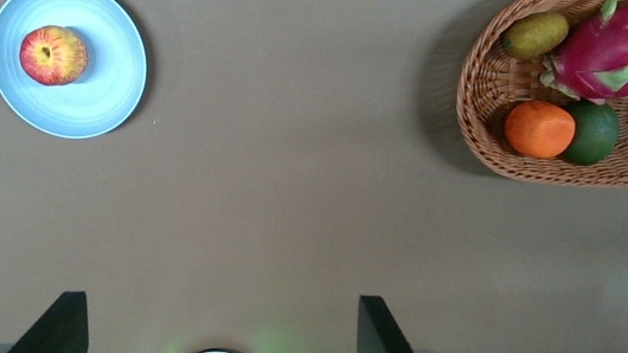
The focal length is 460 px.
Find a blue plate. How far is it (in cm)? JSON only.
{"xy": [96, 90], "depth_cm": 60.3}
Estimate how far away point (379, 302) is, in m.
0.143
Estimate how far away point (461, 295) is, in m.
0.713
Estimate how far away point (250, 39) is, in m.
0.592
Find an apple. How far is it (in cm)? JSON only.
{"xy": [53, 55], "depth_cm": 53.4}
